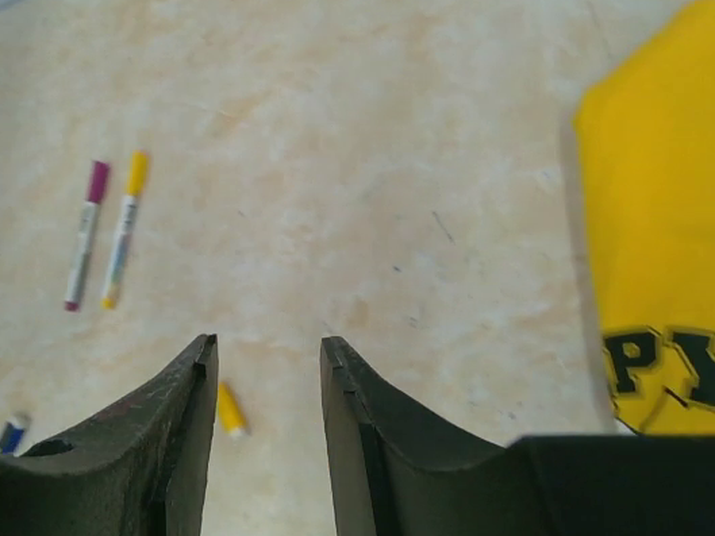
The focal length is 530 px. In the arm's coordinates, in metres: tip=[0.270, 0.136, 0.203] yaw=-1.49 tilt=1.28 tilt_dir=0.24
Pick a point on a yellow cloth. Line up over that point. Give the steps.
Yellow cloth: pixel (645, 123)
Going straight down, the gripper lands at: (427, 415)
Error right in the image ≈ 0.130 m
Error up in the image ≈ 0.124 m
Image right, in the arm's axes = (cos(yaw), sin(yaw)) = (cos(-1.49), sin(-1.49)) = (0.081, -0.997)
Image up, in the arm's axes = (-sin(yaw), cos(yaw)) = (0.997, 0.081)
Move = error right · image right + error up · image up = 0.130 · (0.081, -0.997) + 0.124 · (0.997, 0.081) = (0.134, -0.120) m
Goal = tip + move = (0.270, 0.136) + (0.134, -0.120) = (0.404, 0.016) m
Distance to move = √(0.134² + (-0.120)²) = 0.180 m
Lined up before the move (within 0.02 m)? 0.180 ≥ 0.02, so no
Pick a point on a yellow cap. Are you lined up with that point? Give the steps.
Yellow cap: pixel (141, 159)
Going straight down, the gripper lands at: (427, 415)
Error right in the image ≈ -0.222 m
Error up in the image ≈ 0.229 m
Image right, in the arm's axes = (cos(yaw), sin(yaw)) = (cos(-1.49), sin(-1.49)) = (0.081, -0.997)
Image up, in the arm's axes = (-sin(yaw), cos(yaw)) = (0.997, 0.081)
Move = error right · image right + error up · image up = -0.222 · (0.081, -0.997) + 0.229 · (0.997, 0.081) = (0.210, 0.240) m
Goal = tip + move = (0.270, 0.136) + (0.210, 0.240) = (0.480, 0.376) m
Distance to move = √(0.210² + 0.240²) = 0.319 m
Lined up (within 0.02 m)? 0.319 ≥ 0.02, so no
